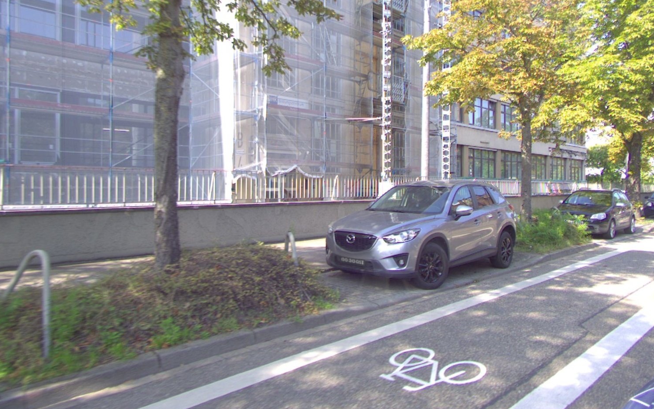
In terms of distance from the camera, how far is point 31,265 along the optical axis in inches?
275

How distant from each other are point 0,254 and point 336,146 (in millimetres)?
15407

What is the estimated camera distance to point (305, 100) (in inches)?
735

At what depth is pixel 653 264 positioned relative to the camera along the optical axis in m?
8.94

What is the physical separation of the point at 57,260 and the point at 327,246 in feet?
15.6

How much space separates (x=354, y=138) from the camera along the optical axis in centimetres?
2137

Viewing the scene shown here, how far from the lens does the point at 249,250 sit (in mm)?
9170

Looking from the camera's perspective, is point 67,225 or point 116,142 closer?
point 67,225

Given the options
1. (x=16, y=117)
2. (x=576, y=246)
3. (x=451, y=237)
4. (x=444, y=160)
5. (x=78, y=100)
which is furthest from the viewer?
(x=444, y=160)

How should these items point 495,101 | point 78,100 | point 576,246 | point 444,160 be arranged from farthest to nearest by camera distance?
point 495,101
point 444,160
point 78,100
point 576,246

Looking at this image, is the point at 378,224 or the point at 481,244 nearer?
the point at 378,224

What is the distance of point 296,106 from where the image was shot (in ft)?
55.8

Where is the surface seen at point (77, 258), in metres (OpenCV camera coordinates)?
(-4.51, 0.95, 7.60)

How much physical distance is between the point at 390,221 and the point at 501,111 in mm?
36866

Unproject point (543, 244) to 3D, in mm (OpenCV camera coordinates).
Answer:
(4915, 879, 10442)

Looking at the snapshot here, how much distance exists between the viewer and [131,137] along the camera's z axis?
15284 millimetres

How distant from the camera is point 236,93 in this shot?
17.2 m

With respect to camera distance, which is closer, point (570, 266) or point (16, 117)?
point (570, 266)

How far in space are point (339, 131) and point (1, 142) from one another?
13.5m

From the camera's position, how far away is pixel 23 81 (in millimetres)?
14156

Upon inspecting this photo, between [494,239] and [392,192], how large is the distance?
2.01 metres

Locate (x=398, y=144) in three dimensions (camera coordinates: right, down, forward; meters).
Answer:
(3.86, -3.17, 24.06)

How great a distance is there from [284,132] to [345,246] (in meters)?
10.3
